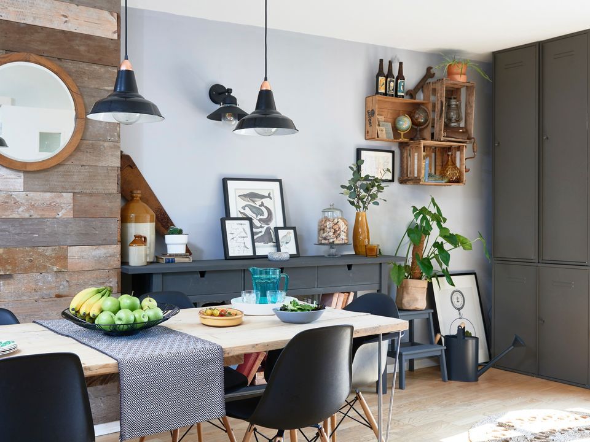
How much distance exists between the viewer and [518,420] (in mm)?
3912

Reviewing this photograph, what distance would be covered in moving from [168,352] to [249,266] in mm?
1885

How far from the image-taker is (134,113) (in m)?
2.46

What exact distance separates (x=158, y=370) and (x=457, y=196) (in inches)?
154

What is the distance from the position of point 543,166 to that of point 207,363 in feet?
12.1

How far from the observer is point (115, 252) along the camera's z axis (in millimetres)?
3646

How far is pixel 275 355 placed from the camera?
3070 mm

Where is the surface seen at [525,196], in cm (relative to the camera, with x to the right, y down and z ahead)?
(181, -20, 507)

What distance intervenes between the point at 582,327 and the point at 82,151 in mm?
3636

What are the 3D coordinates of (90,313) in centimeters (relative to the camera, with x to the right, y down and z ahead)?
(-74, 33, 234)

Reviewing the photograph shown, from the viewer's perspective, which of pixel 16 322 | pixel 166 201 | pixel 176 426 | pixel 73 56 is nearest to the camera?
pixel 176 426

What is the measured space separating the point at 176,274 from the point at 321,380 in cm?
162

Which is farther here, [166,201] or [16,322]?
[166,201]

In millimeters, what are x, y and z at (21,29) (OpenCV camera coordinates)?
(-1423, -998, 3352)

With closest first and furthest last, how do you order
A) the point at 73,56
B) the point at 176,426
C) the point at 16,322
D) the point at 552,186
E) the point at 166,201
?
the point at 176,426 < the point at 16,322 < the point at 73,56 < the point at 166,201 < the point at 552,186

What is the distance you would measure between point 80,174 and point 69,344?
5.10 feet

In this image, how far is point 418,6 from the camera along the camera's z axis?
405cm

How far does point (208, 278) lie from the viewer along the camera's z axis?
3.84m

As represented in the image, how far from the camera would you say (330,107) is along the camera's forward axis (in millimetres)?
4812

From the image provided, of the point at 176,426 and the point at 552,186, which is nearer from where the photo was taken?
the point at 176,426

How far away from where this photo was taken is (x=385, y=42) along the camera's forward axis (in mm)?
4961

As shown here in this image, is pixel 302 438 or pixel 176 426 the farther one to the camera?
pixel 302 438

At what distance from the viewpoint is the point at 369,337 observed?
10.6 ft
